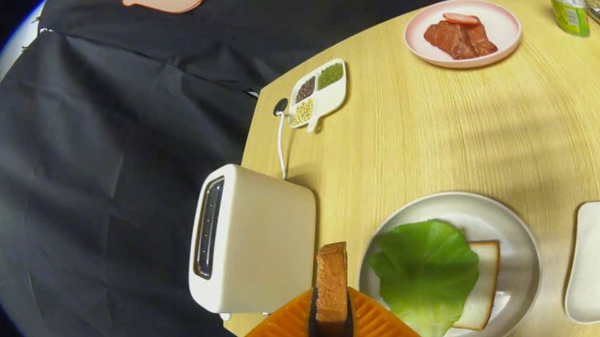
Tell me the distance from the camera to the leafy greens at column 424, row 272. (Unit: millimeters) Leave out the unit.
219
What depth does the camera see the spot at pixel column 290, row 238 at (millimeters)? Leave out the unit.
339
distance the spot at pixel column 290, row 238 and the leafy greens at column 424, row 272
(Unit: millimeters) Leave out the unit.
186
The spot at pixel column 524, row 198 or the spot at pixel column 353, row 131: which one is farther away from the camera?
spot at pixel column 353, row 131
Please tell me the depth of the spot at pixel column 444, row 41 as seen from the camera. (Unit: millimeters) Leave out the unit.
296
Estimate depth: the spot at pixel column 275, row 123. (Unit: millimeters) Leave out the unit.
634
